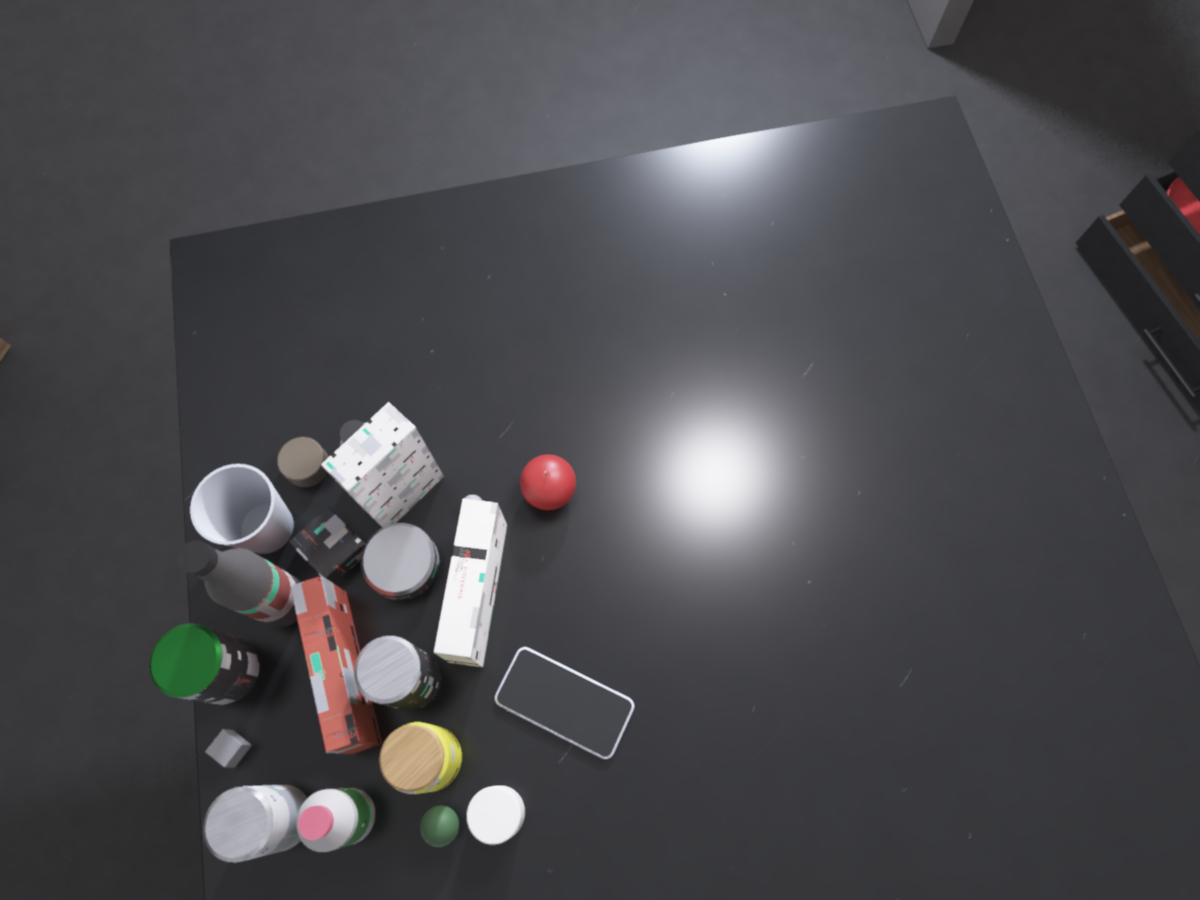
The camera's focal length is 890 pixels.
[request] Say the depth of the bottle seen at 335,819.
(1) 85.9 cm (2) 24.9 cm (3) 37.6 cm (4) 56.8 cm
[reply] 1
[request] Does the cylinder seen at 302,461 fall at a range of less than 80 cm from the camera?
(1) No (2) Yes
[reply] 1
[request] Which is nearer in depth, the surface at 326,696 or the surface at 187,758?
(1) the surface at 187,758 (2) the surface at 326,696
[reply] 2
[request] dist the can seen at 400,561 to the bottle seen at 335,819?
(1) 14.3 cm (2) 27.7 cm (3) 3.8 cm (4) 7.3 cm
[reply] 2
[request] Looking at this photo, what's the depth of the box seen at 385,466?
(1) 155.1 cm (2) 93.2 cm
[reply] 2
